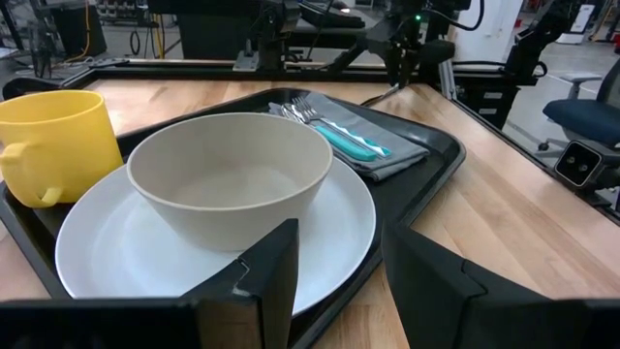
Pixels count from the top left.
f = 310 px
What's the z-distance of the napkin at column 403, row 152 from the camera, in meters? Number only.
0.412
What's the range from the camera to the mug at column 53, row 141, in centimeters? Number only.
26.4
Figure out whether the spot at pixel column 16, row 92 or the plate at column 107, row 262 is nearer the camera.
plate at column 107, row 262
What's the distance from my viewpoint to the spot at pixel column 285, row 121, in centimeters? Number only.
32.5
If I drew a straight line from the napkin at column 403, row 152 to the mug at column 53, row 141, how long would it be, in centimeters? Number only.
37.0
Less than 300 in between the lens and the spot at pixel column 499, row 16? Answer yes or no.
Yes.
